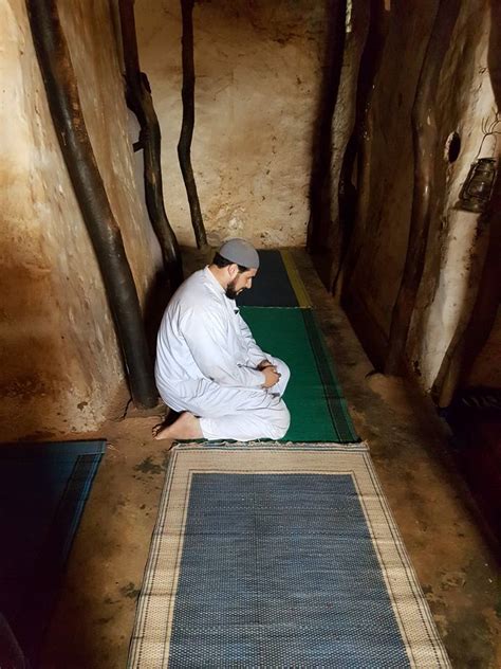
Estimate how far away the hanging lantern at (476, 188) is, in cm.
243.0
